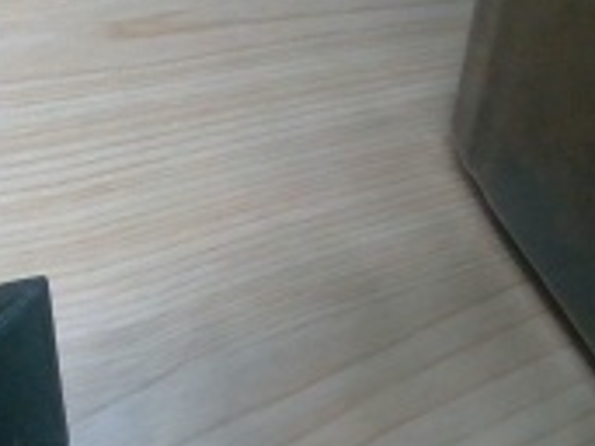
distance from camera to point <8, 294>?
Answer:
about 9 cm
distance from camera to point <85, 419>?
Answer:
about 14 cm
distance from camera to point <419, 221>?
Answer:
about 17 cm
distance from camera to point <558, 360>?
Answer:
about 15 cm
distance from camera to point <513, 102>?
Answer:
about 15 cm
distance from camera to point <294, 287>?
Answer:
about 16 cm
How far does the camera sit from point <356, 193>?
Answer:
about 17 cm
